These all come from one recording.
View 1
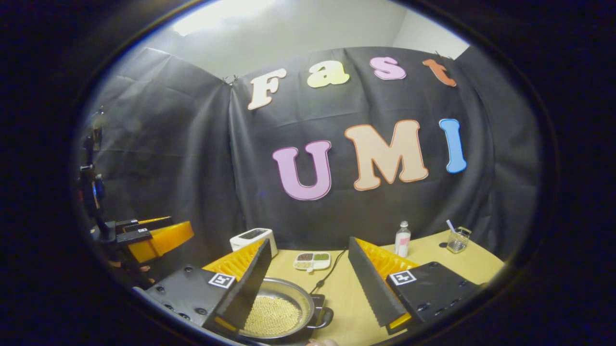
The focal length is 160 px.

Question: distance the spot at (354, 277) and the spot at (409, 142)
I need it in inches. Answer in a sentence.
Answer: In the real scene, the spot at (354, 277) and the spot at (409, 142) are separated by 26.6 inches, point to point.

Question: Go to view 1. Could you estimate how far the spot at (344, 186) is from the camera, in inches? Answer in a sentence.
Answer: The distance from the camera to the spot at (344, 186) is 27.2 inches.

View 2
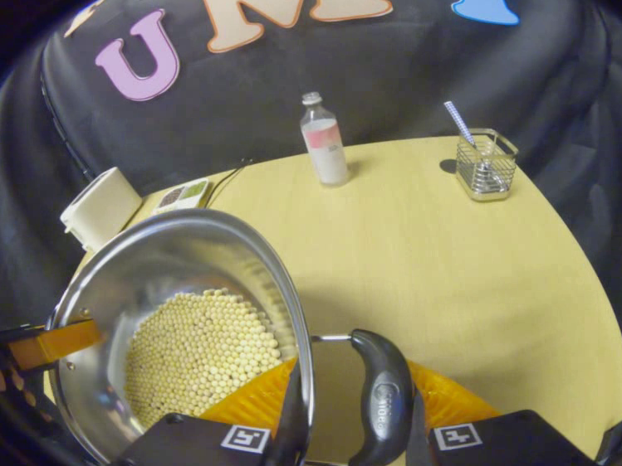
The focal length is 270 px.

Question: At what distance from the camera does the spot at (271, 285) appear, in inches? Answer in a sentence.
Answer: The distance from the camera to the spot at (271, 285) is 6.6 inches.

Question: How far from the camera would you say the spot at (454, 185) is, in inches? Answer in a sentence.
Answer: The camera is separated from the spot at (454, 185) by 16.0 inches.

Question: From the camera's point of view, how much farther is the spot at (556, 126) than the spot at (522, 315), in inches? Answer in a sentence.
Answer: The front-to-back separation from the spot at (522, 315) back to the spot at (556, 126) is 7.2 inches.

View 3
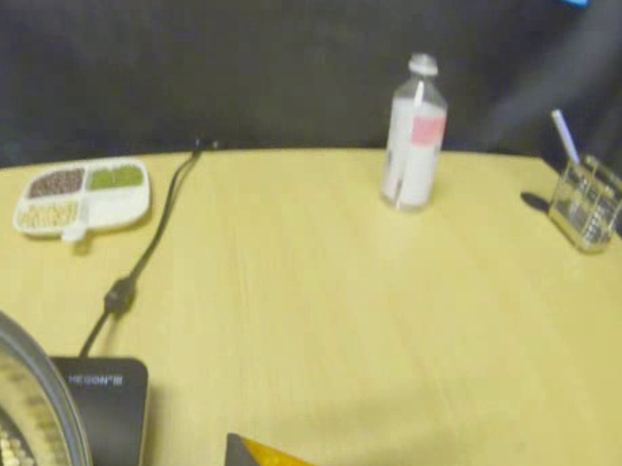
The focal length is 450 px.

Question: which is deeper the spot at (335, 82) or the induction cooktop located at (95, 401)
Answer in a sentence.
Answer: For the spot at (335, 82) versus the induction cooktop located at (95, 401), the deeper object is the spot at (335, 82).

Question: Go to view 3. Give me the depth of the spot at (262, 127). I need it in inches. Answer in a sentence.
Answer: Seen from the camera, the spot at (262, 127) lies at a depth of 24.2 inches.

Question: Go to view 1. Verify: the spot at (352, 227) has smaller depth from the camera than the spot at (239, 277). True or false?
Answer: false

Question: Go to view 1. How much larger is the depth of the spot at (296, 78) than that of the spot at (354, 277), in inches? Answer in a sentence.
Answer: Taking the spot at (354, 277) as the reference, the spot at (296, 78) is farther away by 11.1 inches.

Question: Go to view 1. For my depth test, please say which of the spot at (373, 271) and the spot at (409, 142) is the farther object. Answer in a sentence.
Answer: Between the spot at (373, 271) and the spot at (409, 142), the more distant from the lens is the spot at (409, 142).

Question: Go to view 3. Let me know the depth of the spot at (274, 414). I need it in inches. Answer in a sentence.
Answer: The depth of the spot at (274, 414) is 11.1 inches.

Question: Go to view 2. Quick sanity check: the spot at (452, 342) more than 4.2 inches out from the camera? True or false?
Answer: true

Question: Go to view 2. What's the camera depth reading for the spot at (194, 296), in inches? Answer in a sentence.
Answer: The distance between the camera and the spot at (194, 296) comes out to 9.2 inches.

